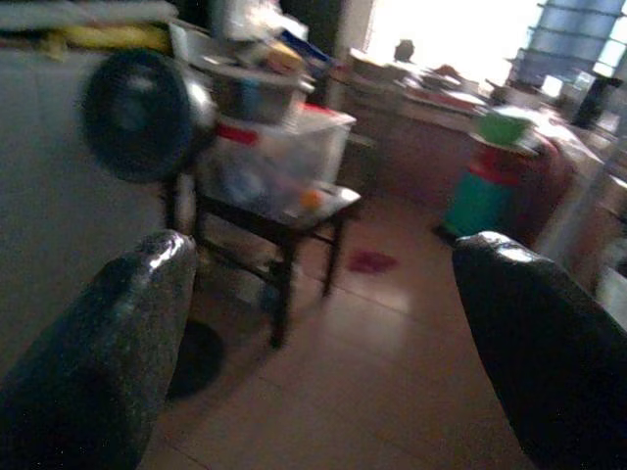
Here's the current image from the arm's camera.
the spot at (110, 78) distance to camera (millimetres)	798
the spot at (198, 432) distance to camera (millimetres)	897
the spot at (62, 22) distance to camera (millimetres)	826
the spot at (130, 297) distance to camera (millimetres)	67
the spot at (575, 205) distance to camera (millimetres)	1059
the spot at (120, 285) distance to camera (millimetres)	69
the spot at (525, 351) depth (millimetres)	73
